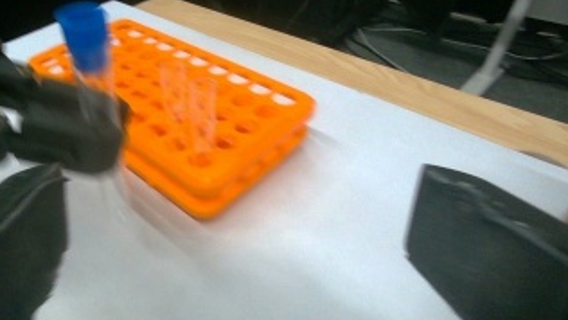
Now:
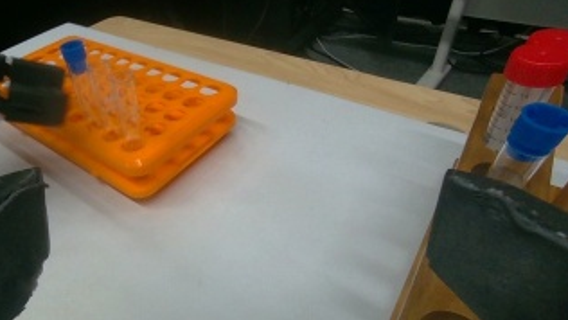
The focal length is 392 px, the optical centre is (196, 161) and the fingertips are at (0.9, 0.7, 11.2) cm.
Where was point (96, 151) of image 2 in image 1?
[155, 159]
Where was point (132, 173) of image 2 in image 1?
[199, 192]
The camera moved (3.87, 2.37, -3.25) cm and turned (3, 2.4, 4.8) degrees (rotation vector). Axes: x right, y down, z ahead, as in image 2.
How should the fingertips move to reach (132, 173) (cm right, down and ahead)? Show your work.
Same point in image 1: (199, 192)
Lens distortion: small
Without the rotation = (199, 192) rotated by (-3, -2.4, -4.8) degrees = (186, 213)
Parallax in x = 186 - 132 = 54 px
Pixels from centre = 186 - 196 = -10 px
Depth = (focal length × move right - pixels from centre × move ahead) / parallax = (392 × 3.87 - (-10) × (-3.25)) / 54 = (1517.04 - 32.5) / 54 = 1484.54 / 54 = 27.5 cm
Right of the camera = (x - centre x) × depth / focal length = (132 - 196) × 27.5 / 392 = -4.5 cm
Down from the camera = (y - centre y) × depth / focal length = (173 - 161) × 27.5 / 392 = 0.8 cm
Offset = (right, down, depth) - fingertips = (-4.5, 0.8, 27.5) - (0.9, 0.7, 11.2) = (-5.4, 0.1, 16.3) cm
Would the fingertips close on that exact spot? no
